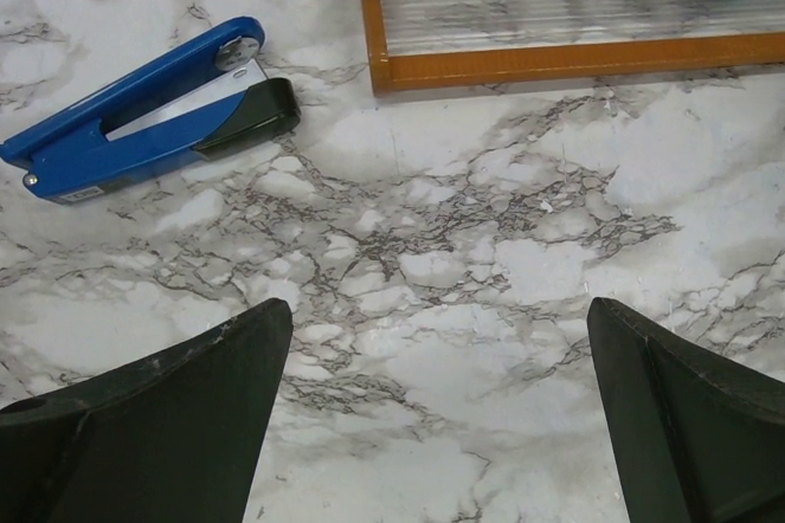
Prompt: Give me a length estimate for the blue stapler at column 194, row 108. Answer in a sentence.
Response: The maximum extent of the blue stapler at column 194, row 108 is roughly 0.135 m.

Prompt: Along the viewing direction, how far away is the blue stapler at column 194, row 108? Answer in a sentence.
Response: Measured from the camera, the blue stapler at column 194, row 108 is 0.290 m away.

